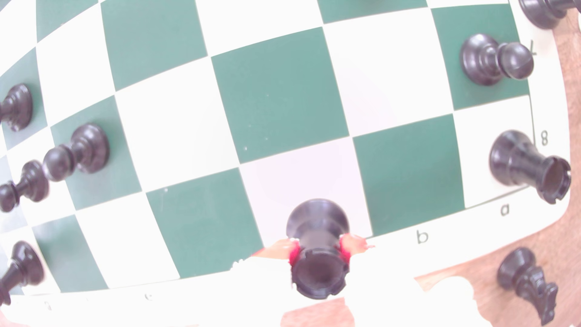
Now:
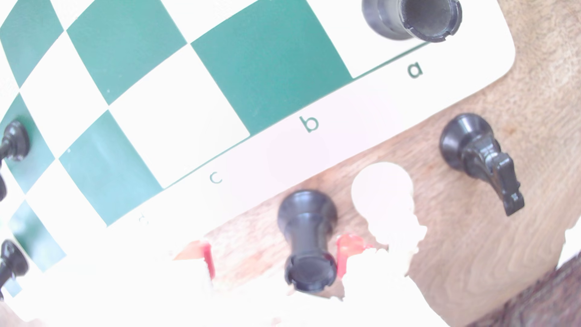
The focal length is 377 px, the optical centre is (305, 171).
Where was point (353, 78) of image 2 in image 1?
[465, 208]
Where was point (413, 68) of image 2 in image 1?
[504, 208]
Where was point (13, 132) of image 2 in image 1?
[90, 135]
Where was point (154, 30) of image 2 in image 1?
[320, 110]
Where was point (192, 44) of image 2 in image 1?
[353, 138]
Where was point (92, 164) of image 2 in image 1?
[191, 213]
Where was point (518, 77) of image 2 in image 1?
[562, 223]
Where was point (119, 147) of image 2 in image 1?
[235, 209]
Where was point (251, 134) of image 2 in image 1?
[373, 235]
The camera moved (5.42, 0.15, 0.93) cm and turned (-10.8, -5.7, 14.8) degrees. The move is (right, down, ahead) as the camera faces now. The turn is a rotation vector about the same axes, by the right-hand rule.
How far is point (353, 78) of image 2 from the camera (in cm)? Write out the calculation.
Match in image 1: (465, 208)
Lens distortion: too large to triangulate
Depth by eye ≈ 10.8 cm
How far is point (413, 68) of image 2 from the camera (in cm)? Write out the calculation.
Match in image 1: (504, 208)
Lens distortion: too large to triangulate
Depth by eye ≈ 10.6 cm
